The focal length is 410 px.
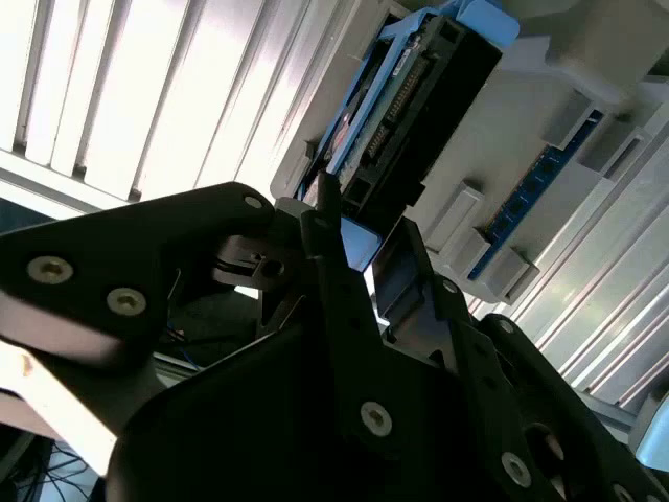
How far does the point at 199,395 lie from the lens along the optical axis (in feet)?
0.20

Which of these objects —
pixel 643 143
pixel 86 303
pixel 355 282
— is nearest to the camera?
pixel 86 303

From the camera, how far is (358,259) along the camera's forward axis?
0.14 meters

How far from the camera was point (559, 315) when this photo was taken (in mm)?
352

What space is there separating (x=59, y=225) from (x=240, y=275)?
42 mm

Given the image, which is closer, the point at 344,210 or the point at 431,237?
the point at 344,210

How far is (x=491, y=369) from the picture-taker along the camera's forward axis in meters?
0.09

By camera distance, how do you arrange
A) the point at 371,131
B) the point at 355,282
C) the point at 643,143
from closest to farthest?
the point at 355,282
the point at 371,131
the point at 643,143

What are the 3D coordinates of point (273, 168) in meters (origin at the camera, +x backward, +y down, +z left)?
(-0.291, -0.056, 0.042)

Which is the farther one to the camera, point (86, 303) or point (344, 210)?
point (344, 210)

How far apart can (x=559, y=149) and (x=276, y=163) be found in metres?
0.19

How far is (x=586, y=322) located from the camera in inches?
14.03

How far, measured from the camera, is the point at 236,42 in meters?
0.25

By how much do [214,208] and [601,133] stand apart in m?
0.28

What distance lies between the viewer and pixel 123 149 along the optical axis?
0.927 ft

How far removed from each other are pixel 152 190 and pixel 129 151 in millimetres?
31

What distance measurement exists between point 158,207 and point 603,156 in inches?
11.22

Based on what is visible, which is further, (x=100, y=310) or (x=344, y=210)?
(x=344, y=210)

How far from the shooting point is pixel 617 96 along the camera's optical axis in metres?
0.14

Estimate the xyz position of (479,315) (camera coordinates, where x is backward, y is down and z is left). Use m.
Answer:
(-0.348, 0.056, -0.123)

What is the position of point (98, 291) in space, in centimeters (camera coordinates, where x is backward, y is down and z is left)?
(-6.6, 0.7, 3.8)

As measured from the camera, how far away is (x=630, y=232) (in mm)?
318

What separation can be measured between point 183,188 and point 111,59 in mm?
91
